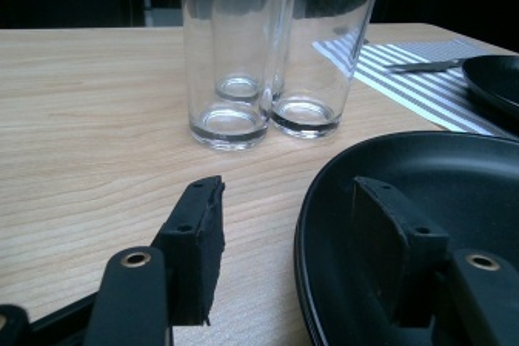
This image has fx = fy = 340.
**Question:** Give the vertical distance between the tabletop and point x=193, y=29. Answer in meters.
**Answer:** 0.074 m

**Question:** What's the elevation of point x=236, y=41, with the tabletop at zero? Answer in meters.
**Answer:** 0.072 m

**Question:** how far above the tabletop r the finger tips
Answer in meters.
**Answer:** 0.050 m

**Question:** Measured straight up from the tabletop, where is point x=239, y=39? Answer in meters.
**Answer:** 0.074 m

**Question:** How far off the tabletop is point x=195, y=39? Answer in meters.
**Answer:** 0.069 m

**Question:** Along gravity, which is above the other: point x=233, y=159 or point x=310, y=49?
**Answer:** Point x=310, y=49

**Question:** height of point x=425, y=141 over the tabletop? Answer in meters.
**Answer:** 0.034 m

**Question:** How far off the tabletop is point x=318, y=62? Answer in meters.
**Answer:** 0.057 m

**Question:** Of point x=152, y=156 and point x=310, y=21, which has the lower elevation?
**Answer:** Point x=152, y=156

